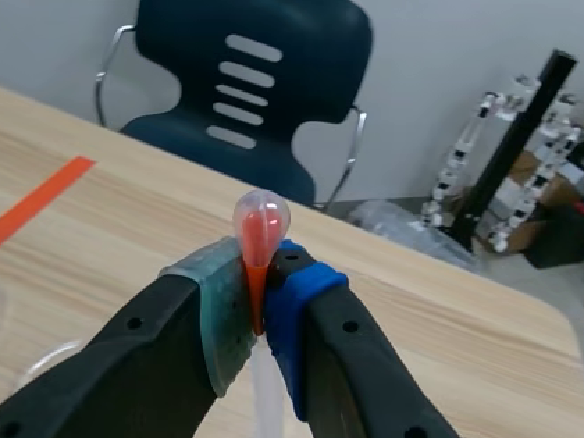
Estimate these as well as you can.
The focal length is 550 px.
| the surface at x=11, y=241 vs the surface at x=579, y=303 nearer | surface at x=11, y=241 |
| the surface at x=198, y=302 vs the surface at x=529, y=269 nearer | surface at x=198, y=302 |
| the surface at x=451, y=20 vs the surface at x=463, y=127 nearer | surface at x=451, y=20 |
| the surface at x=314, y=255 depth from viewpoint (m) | 0.53 |
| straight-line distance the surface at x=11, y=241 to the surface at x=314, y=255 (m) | 0.26 |
